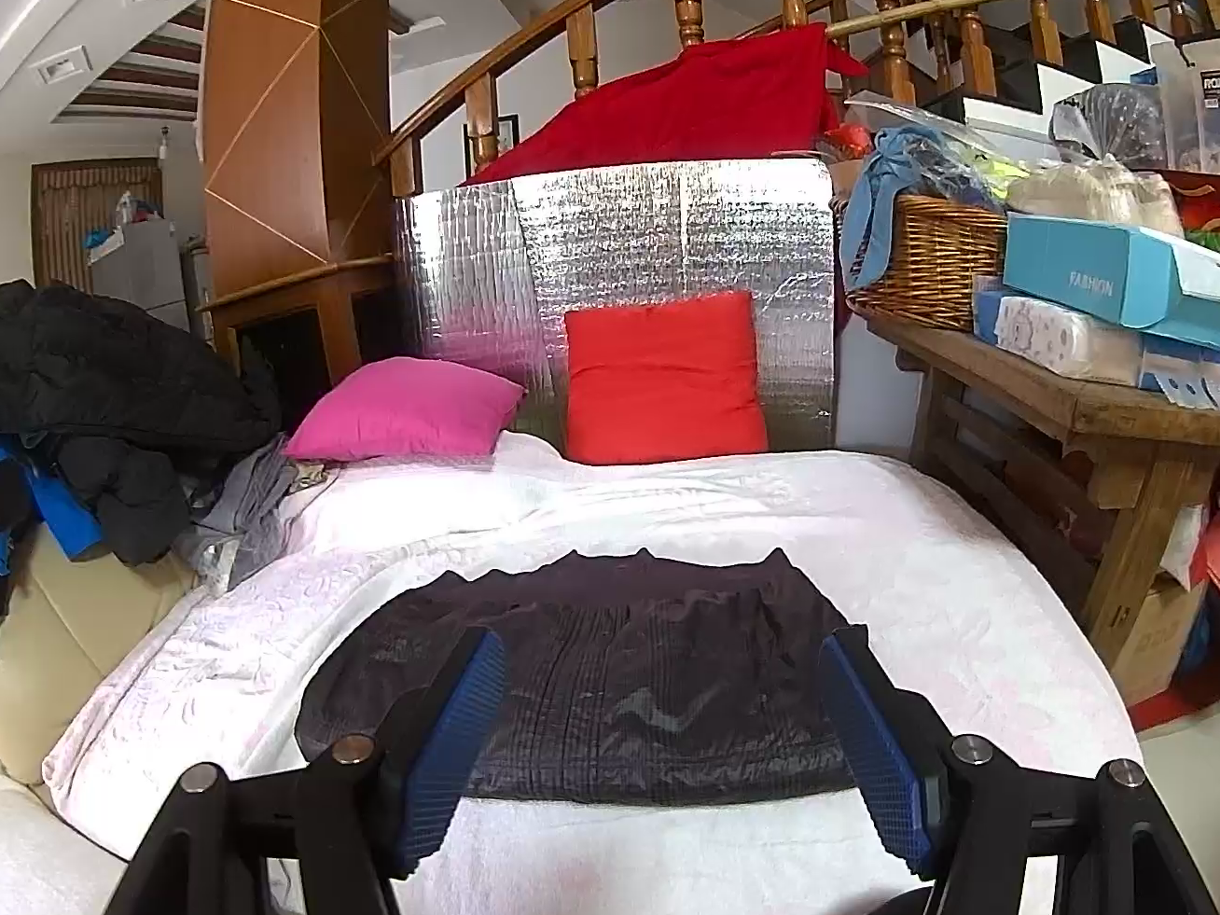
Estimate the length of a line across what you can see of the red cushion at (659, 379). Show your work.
Physical size ≈ 39.0 cm
Edge pixels: (569, 388), (756, 370)
Size in pixels = √((756 - 569)² + (388 - 370)²) = 188 px
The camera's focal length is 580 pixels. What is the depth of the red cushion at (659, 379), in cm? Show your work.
Distance = focal length × physical size / size in pixels = 580 × 39.0 / 188 = 120.3 cm
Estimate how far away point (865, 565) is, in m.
0.675
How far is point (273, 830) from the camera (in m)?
0.062
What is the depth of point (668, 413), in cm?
111.7
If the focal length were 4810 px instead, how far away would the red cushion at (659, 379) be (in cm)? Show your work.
Distance = focal length × physical size / size in pixels = 4810 × 39.0 / 188 = 997.8 cm
